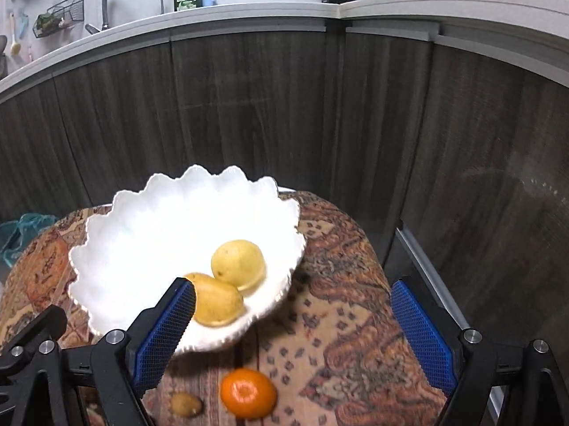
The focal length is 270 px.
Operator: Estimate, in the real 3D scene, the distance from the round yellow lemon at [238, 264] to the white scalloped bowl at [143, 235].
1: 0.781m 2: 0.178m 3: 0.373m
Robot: 2
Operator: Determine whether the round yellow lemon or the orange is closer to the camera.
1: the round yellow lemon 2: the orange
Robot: 2
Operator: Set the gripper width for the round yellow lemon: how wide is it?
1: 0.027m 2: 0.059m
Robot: 2
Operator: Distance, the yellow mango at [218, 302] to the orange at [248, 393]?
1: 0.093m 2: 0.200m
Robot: 1
